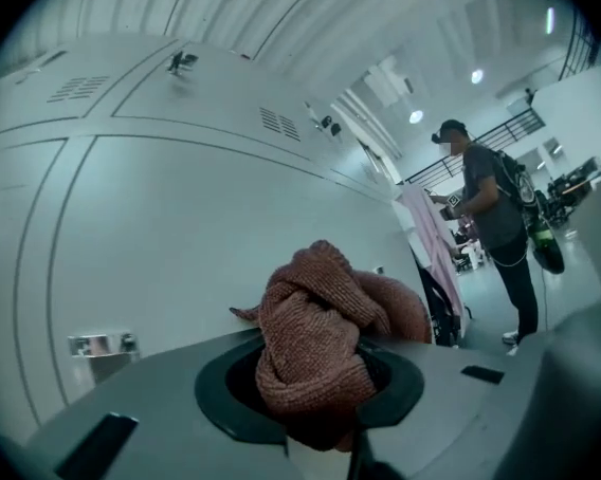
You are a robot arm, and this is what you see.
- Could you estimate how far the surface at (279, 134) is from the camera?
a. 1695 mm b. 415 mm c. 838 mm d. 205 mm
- d.
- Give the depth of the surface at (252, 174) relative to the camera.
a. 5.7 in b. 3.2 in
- a.
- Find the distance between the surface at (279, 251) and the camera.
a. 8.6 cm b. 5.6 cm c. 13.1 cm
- c.
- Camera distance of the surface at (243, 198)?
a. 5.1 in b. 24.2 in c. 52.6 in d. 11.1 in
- a.
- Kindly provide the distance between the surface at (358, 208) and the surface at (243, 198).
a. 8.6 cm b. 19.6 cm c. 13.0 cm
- b.
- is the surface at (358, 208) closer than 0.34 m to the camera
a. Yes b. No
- a.
